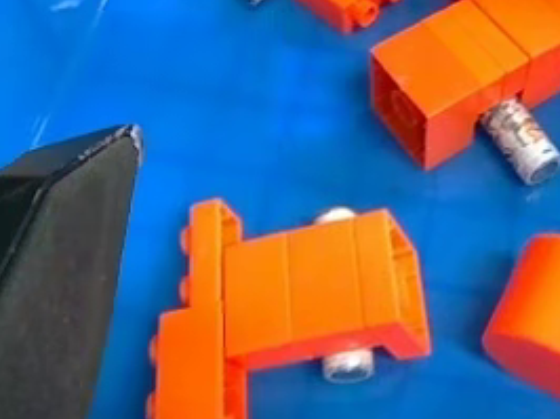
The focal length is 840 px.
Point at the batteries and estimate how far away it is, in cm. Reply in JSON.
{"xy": [521, 137], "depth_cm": 23.4}
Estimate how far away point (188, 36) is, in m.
0.275
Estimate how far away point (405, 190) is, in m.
0.239
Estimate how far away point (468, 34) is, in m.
0.236
